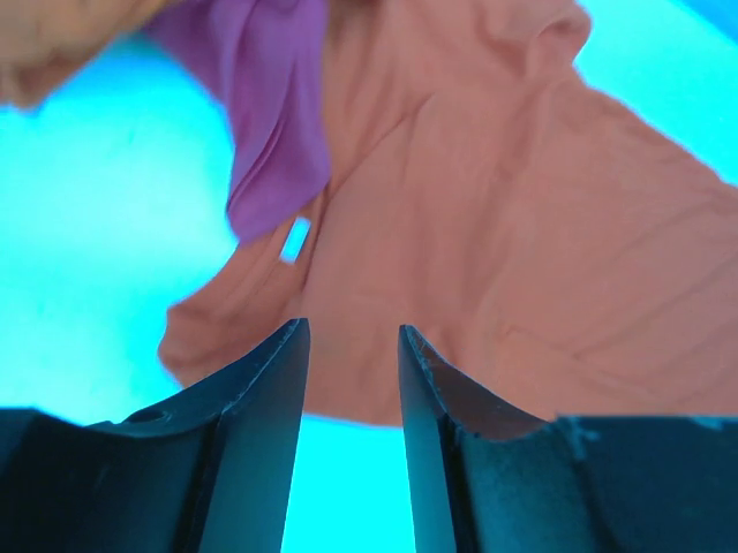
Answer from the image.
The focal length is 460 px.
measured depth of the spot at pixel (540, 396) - 0.368m
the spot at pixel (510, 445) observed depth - 0.040m
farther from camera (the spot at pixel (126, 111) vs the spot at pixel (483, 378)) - the spot at pixel (483, 378)
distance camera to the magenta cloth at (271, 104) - 0.254m
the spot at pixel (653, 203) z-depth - 0.402m
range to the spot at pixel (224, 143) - 0.290m
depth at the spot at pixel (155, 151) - 0.277m
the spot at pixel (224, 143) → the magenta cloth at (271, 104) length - 0.053m
